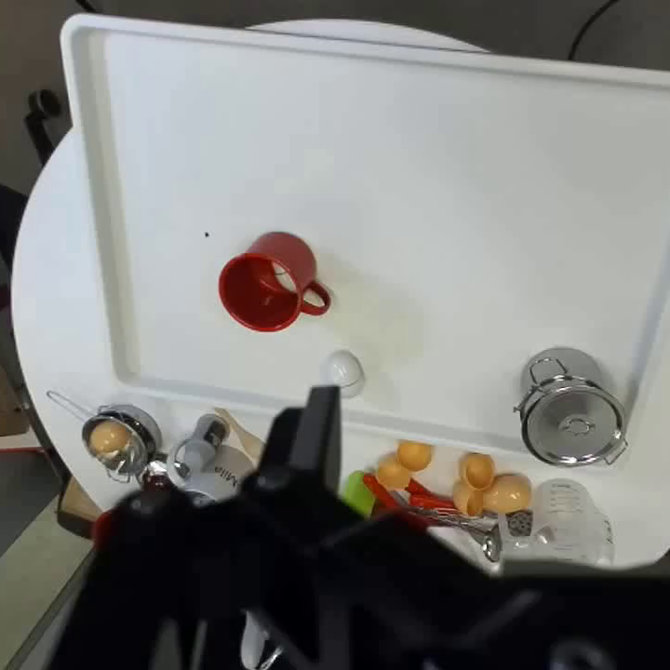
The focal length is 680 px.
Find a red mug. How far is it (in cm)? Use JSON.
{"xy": [268, 293], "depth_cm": 76.7}
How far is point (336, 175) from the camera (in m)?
0.71
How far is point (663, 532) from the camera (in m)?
0.87
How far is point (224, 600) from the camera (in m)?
0.11
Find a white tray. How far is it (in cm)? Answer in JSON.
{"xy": [449, 187], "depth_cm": 69.3}
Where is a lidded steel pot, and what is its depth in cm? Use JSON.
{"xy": [575, 422], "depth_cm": 69.3}
